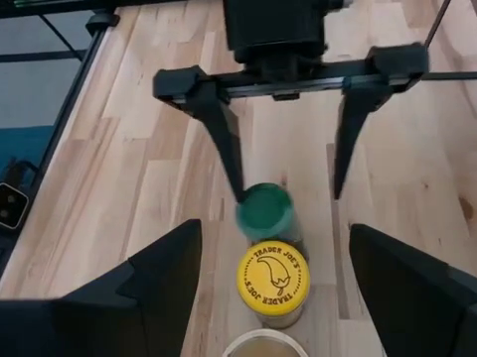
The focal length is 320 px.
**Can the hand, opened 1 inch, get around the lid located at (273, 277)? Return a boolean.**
false

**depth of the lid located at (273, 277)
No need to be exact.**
About 21 centimetres from the camera.

